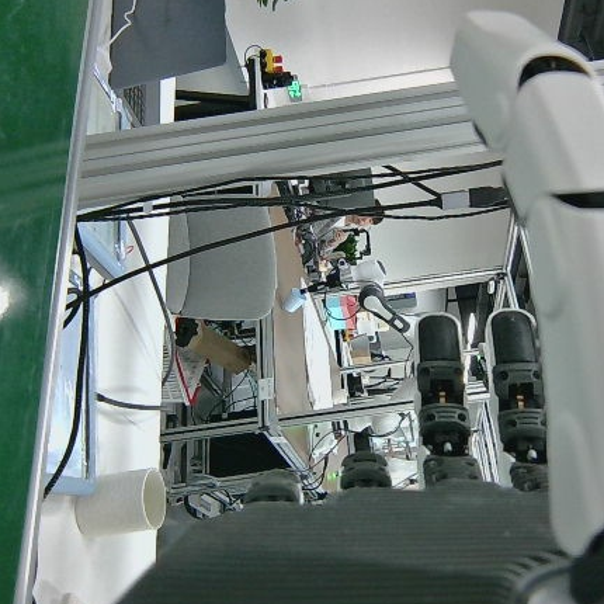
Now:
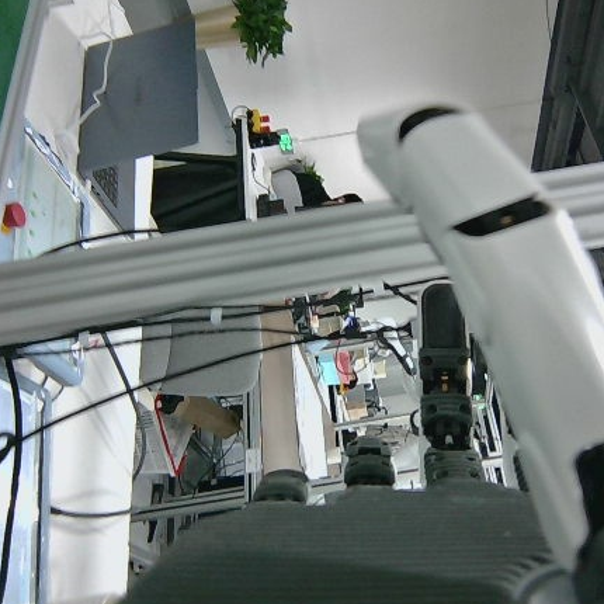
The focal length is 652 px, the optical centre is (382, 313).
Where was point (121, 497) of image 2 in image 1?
[152, 396]
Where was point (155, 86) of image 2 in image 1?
[183, 7]
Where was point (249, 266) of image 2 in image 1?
[296, 142]
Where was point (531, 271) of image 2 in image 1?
moved
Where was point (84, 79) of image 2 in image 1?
[114, 0]
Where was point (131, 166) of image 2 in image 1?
[156, 87]
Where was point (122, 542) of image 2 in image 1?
[155, 434]
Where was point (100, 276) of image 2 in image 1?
[163, 149]
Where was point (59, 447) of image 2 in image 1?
[100, 342]
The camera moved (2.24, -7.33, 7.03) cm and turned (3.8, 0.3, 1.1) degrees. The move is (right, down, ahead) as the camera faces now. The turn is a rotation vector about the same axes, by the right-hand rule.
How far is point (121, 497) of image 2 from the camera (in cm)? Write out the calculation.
Match in image 1: (152, 396)
Lens distortion: small
Without the rotation = (152, 396) rotated by (-3.8, -0.3, -1.1) degrees = (148, 445)
Disparity in y = 445 - 497 = -52 px
Pixels from centre = 445 - 313 = 132 px
Depth = (focal length · move down - pixels from centre · move ahead) / disparity = (652 · (-7.33) - 132 · 7.03) / (-52) = (-4779.16 - 927.96) / (-52) = -5707.12 / (-52) = 109.8 cm
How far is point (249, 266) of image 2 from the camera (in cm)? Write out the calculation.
Match in image 1: (296, 142)
Lens distortion: small
Without the rotation = (296, 142) rotated by (-3.8, -0.3, -1.1) degrees = (291, 189)
Disparity in y = 189 - 266 = -77 px
Pixels from centre = 189 - 313 = -124 px
Depth = (focal length · move down - pixels from centre · move ahead) / disparity = (652 · (-7.33) - (-124) · 7.03) / (-77) = (-4779.16 - (-871.72)) / (-77) = -3907.44 / (-77) = 50.7 cm
